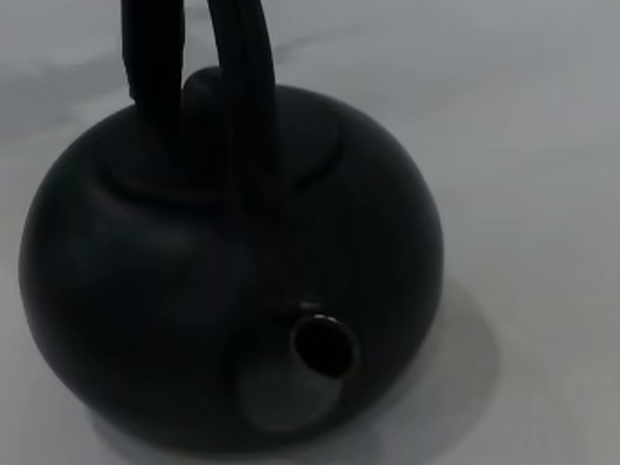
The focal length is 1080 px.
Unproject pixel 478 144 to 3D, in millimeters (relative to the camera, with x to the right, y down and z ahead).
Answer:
(75, -39, 485)

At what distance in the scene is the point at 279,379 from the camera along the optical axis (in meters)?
0.261

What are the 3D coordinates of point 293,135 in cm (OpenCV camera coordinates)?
(-0.5, -2.8, 31.6)

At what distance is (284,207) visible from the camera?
292mm

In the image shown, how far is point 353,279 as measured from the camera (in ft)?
0.976

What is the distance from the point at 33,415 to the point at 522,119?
0.262 meters

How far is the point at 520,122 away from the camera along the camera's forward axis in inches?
19.60

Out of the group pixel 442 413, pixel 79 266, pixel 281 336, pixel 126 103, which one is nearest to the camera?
pixel 281 336

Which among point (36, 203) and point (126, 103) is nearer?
point (36, 203)

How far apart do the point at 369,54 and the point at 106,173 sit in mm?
281

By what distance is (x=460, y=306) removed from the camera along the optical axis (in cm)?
39.2

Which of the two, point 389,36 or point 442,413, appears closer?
point 442,413

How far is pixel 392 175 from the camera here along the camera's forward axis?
0.323 m

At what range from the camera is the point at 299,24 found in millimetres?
607

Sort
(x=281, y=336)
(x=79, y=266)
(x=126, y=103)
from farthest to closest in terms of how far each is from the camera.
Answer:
(x=126, y=103)
(x=79, y=266)
(x=281, y=336)

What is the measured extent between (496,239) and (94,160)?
6.84 inches

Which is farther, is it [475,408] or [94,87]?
[94,87]

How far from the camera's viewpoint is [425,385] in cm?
35.9

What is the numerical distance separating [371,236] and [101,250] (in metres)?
0.075

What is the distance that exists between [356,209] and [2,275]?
18.0 centimetres

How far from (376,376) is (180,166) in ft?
0.272

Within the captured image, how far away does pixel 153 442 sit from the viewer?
0.326 m

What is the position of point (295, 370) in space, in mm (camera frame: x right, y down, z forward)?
(-3, 31, 245)
